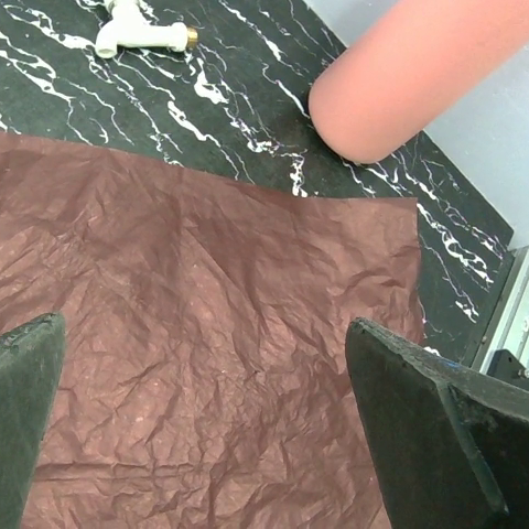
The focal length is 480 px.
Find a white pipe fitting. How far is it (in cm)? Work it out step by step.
Pixel: (127, 32)
Edges: (100, 29), (194, 29)
Size in the image = 194 - 100 = 94 px
Actual size ≈ 9.7 cm
Depth = focal length × actual size / size in the image = 480 × 9.7 / 94 = 49.5 cm
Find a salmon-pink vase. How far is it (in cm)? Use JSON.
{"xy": [438, 43], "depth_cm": 41.5}
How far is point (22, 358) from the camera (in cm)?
11.8
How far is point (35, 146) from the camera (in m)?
0.404
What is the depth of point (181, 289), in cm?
42.2
